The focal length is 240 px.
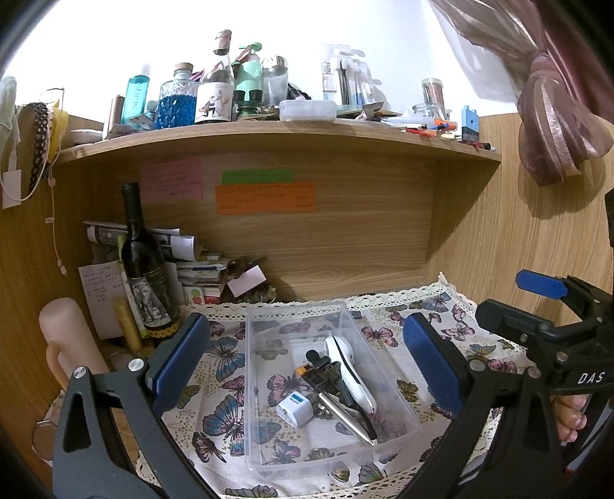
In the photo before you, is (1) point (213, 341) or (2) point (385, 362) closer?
(2) point (385, 362)

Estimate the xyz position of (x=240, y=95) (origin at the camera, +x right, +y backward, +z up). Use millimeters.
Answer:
(-103, -301, 239)

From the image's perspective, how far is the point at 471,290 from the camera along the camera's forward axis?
1.379 ft

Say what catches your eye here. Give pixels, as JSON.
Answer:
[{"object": "bin", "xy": [269, 453]}]

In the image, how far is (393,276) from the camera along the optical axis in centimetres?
58.8

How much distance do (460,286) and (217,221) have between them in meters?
0.561

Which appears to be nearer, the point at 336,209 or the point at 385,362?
the point at 385,362

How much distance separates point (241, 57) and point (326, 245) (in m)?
0.440

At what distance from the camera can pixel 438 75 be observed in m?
0.446

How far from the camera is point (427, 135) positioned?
27.4cm

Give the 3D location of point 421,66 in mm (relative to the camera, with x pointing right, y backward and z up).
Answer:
(310, -439, 493)

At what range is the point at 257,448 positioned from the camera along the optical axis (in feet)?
0.629

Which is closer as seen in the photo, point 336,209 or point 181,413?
point 181,413

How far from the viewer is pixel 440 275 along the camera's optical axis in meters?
0.510

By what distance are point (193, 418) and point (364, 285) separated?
0.479 meters

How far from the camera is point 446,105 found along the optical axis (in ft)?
1.327

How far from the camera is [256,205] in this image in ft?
1.558

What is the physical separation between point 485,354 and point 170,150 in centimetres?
63.9
